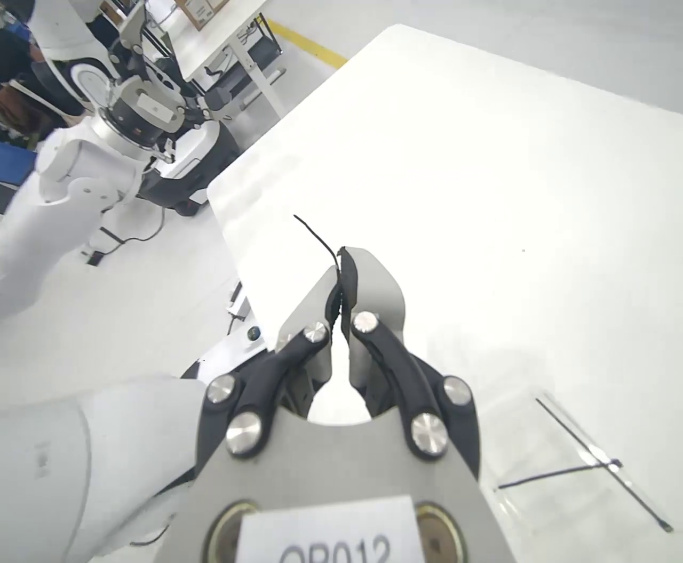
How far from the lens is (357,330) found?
0.274 feet

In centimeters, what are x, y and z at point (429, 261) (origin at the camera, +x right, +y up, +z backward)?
(9.7, 0.3, -33.1)

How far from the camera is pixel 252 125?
5.488 ft

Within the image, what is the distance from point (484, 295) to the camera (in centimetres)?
29.0

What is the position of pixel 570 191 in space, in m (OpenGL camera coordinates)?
(0.255, 0.087, -0.288)

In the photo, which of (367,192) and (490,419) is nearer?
(490,419)

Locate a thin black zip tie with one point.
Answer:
(317, 237)

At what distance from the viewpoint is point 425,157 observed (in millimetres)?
382

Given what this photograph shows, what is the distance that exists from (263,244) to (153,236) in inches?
64.52

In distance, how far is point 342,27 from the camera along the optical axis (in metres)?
1.824

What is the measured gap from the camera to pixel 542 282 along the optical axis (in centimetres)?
27.0

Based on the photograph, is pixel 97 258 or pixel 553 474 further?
pixel 97 258

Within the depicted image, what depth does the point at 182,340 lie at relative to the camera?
118.8cm

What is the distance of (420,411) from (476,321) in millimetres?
259

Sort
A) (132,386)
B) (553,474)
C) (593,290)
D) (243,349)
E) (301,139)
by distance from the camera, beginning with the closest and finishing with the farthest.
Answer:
(553,474) < (593,290) < (132,386) < (301,139) < (243,349)

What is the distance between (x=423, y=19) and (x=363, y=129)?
5.680ft

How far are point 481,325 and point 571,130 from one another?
0.917ft

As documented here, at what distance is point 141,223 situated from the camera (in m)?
1.695
